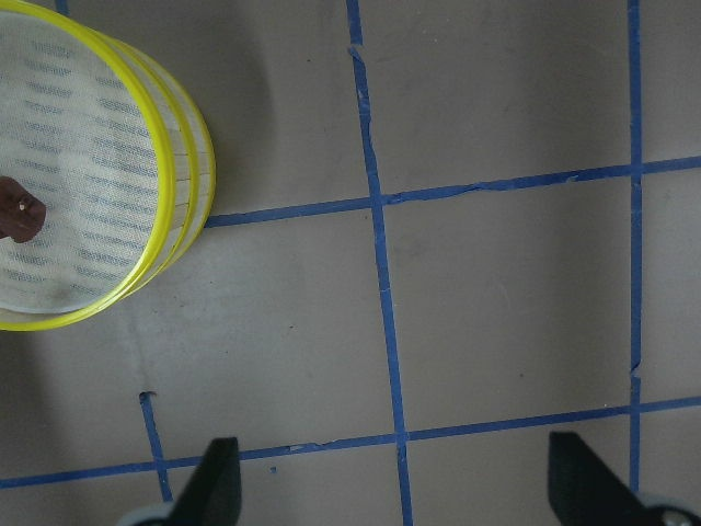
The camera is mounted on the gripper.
Comparing how far the surface at (362, 389) and the surface at (222, 492) are from the camera, the nearer is the surface at (222, 492).
Going straight from the surface at (451, 134) to the surface at (177, 470) covers 0.425m.
The surface at (424, 273) has a depth from the camera of 0.477m.
The z-distance from the camera to the surface at (338, 302) is 0.482m.
Of the surface at (177, 470) and the surface at (297, 64), nearest the camera position is the surface at (297, 64).
The actual distance between the surface at (297, 64) and the surface at (222, 492) is close to 0.384m.
In camera coordinates, the surface at (451, 134) has a depth of 0.451m.
